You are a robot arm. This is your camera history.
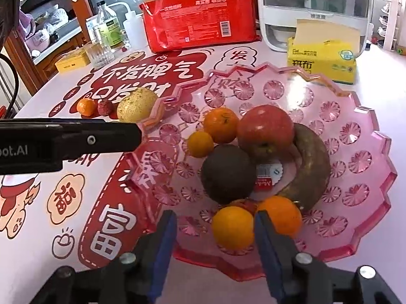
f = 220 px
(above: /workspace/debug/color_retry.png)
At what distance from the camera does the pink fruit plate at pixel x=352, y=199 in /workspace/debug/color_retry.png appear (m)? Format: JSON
{"result_m": 0.175}
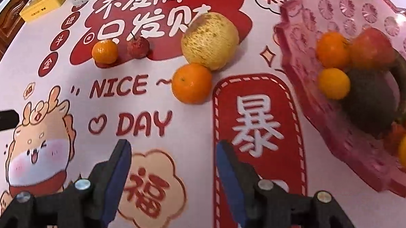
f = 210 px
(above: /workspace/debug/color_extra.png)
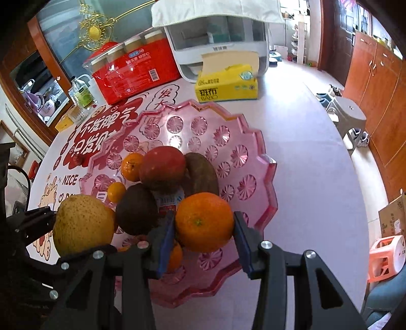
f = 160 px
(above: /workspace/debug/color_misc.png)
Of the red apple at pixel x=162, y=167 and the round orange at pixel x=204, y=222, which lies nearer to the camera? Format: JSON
{"result": "round orange"}
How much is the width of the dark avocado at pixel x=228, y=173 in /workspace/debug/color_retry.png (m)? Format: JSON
{"result_m": 0.057}
